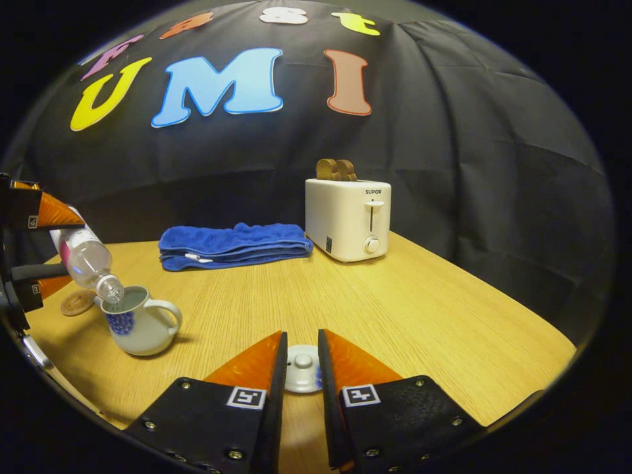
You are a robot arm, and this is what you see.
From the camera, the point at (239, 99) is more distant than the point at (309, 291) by 12.8 cm.
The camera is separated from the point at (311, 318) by 24.3 cm.
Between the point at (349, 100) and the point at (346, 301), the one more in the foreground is the point at (346, 301).
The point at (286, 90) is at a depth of 46.4 cm.
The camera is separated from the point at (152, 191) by 45.2 cm.
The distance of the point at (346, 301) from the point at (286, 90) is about 61.9 cm.
